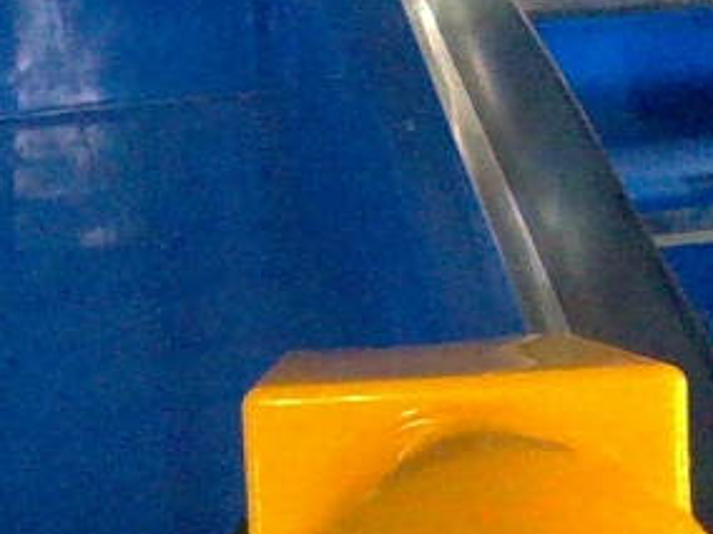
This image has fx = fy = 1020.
Has the spot at pixel x=1, y=429 got more than 20 inches of space between it and the camera?
no

Guess how far the spot at pixel x=184, y=299 is from the lens.
~16.6 inches

Is the spot at pixel x=440, y=191 in excess of 5 inches from the lens?
yes

